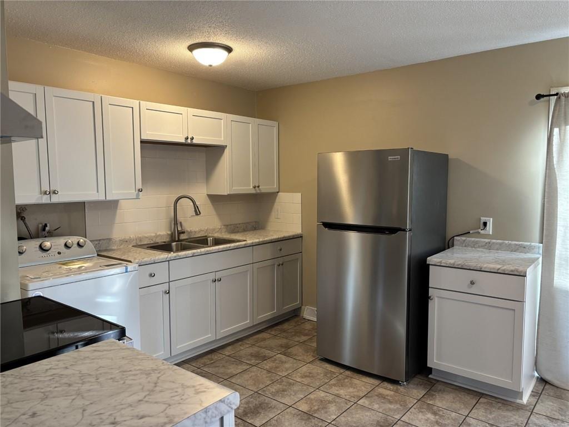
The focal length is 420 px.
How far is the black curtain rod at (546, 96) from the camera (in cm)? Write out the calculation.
Edge pixels: (534, 98), (559, 92)
Physical size ≈ 16.7 cm
Size in the image = sqrt((559 - 534)^2 + (98 - 92)^2) = 26 px
Distance = focal length * physical size / size in the image = 420 * 16.7 / 26 = 269.8 cm
